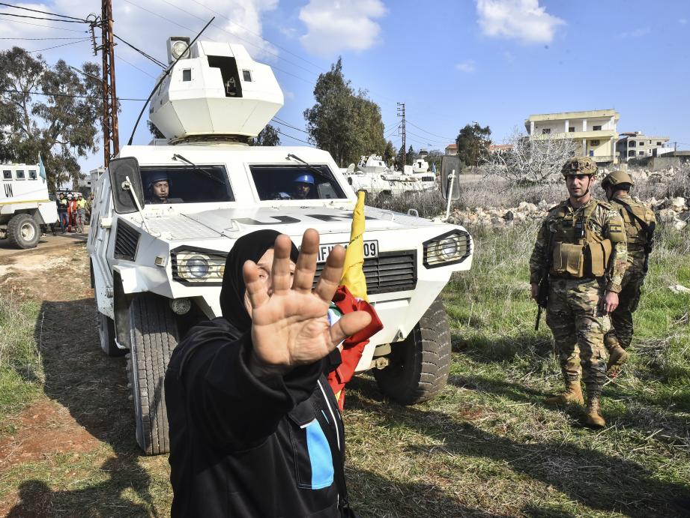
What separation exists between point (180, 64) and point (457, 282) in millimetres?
4162

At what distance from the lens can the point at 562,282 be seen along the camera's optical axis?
398cm

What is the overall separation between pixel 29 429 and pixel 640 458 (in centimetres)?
384

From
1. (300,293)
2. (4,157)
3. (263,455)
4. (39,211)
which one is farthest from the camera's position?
(4,157)

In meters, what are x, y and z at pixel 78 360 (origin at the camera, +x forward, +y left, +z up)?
(5.46, 2.51, -0.95)

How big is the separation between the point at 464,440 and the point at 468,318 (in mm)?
2548

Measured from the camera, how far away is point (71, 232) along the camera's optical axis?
65.6ft

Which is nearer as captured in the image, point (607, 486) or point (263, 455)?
point (263, 455)

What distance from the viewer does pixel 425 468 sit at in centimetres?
327

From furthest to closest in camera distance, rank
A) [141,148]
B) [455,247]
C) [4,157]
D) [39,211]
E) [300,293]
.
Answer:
1. [4,157]
2. [39,211]
3. [141,148]
4. [455,247]
5. [300,293]

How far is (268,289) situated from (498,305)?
5.55 m

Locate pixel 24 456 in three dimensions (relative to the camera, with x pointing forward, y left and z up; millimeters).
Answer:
(3496, 1931, -1187)

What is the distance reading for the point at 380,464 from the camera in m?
3.33

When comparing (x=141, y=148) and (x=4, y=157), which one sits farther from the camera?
(x=4, y=157)

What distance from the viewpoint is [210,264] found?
3048mm

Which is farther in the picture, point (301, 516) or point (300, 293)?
point (301, 516)

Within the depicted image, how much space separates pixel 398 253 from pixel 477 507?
4.69 feet

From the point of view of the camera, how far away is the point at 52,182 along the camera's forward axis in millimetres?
34877

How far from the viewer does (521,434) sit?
368 cm

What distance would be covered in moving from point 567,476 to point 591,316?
1120 mm

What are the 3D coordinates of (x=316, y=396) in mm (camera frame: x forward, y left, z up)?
(1367, 67, -324)

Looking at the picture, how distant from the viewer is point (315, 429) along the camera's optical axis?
4.29 ft

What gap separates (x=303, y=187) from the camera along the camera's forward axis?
4.80 m
